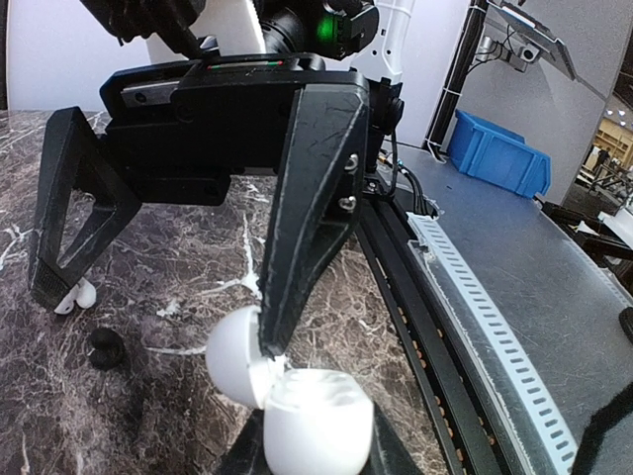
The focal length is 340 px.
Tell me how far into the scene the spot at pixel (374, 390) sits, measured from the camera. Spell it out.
eight inches
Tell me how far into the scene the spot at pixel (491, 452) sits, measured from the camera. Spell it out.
seven inches
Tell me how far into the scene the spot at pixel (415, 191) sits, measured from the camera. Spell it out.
nineteen inches
